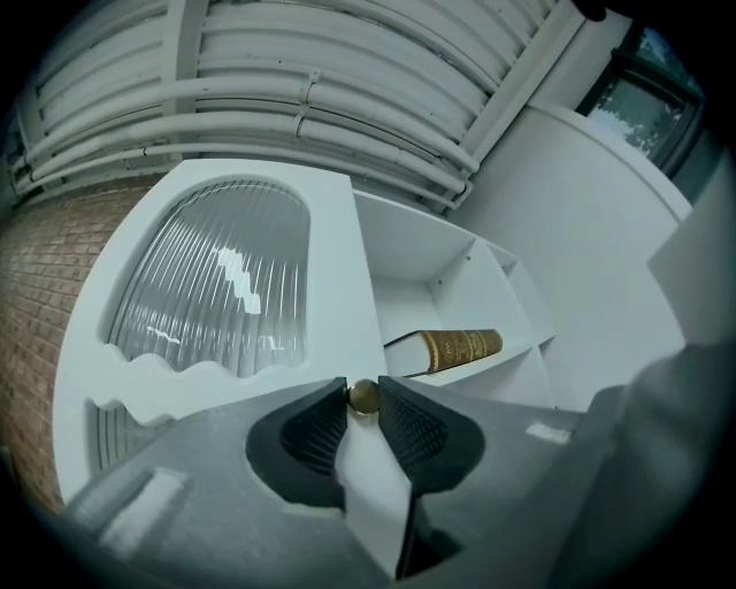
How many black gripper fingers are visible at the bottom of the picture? There are two black gripper fingers.
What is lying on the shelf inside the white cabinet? A thick brown book
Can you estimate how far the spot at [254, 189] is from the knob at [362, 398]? approx 10.6 inches
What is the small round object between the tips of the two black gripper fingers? A brass-coloured knob
